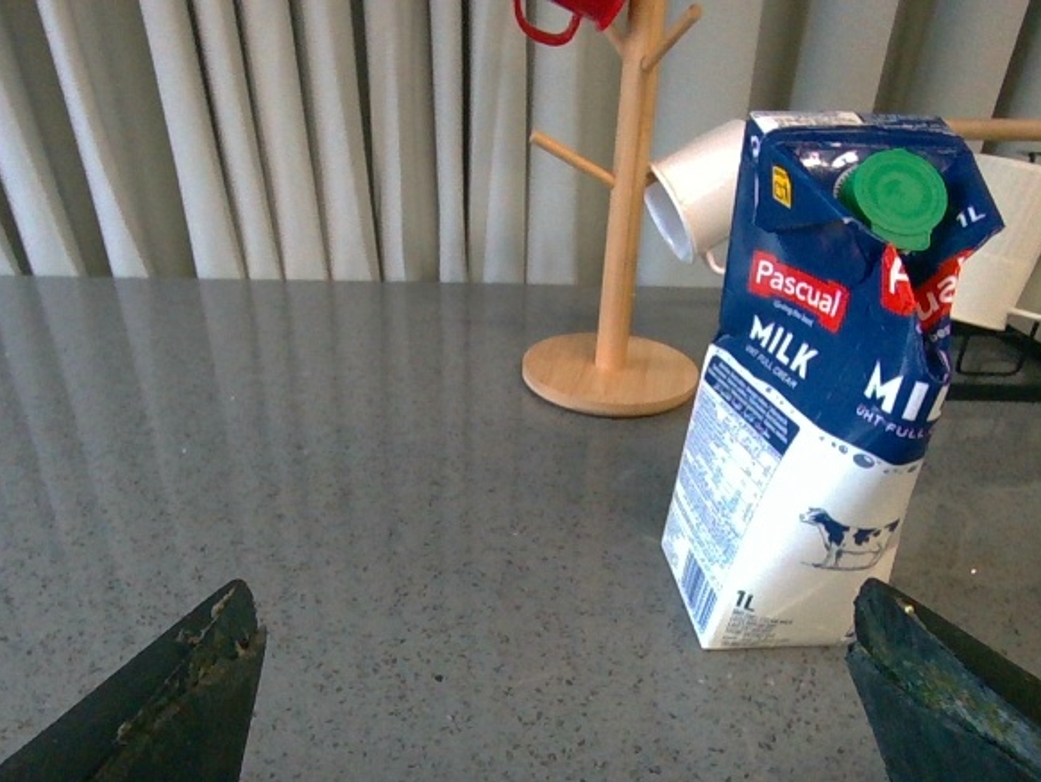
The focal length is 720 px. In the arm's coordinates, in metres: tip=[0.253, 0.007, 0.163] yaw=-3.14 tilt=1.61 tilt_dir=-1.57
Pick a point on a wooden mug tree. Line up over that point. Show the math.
Wooden mug tree: at (616, 367)
Spot straight below the gripper: below the image
Offset right in the image ≈ 0.093 m
Offset up in the image ≈ 0.404 m
Image right, in the arm's axes = (cos(yaw), sin(yaw)) = (cos(-3.14), sin(-3.14)) = (-1.000, -0.002)
Image up, in the arm's axes = (-sin(yaw), cos(yaw)) = (0.002, -1.000)
Move = offset right × image right + offset up × image up = 0.093 × (-1.000, -0.002) + 0.404 × (0.002, -1.000) = (-0.092, -0.404) m
Goal = tip + move = (0.253, 0.007) + (-0.092, -0.404) = (0.161, -0.397) m
Length of the move = √((-0.092)² + (-0.404)²) = 0.414 m
Already lined up (within 0.02 m)? 0.414 ≥ 0.02, so no
